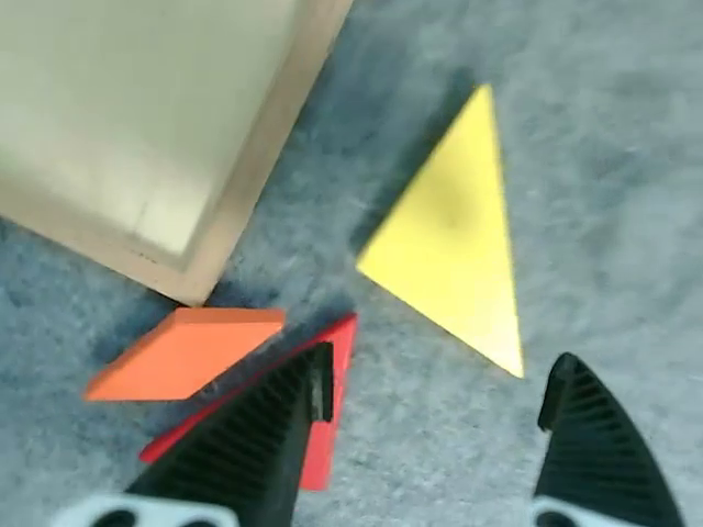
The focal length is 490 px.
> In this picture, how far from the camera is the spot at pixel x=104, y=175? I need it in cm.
15.8
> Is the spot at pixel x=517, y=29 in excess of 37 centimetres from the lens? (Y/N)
N
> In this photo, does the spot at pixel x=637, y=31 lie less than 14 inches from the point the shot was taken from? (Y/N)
Y
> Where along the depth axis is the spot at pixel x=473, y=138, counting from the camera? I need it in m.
0.151
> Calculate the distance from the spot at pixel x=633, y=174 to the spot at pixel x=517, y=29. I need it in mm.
60
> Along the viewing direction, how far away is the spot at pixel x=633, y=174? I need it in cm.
16.2
